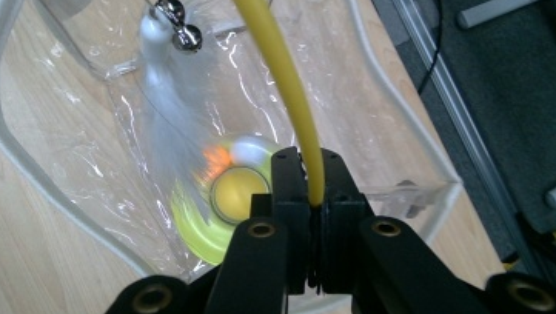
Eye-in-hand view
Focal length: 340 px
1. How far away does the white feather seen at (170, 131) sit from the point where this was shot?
Somewhere near 36.8 centimetres.
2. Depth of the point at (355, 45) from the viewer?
The depth is 43.2 centimetres.
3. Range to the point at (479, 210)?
Approximately 126.3 centimetres.
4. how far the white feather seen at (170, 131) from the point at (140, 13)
approx 13.9 centimetres
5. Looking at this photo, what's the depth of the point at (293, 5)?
I'd estimate 41.5 centimetres.
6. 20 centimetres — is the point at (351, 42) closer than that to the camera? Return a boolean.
false
